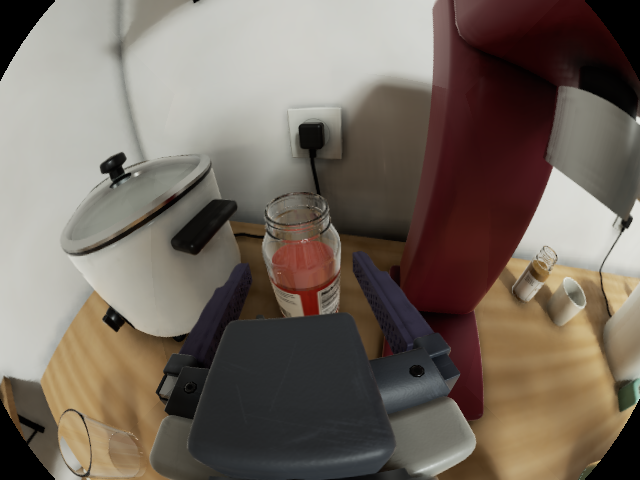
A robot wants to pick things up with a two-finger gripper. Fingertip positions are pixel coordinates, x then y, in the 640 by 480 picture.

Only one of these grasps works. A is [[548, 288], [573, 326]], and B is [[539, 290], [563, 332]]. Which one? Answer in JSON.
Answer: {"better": "A", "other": "misses"}

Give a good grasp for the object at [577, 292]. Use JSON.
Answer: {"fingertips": [[552, 284], [576, 321]]}

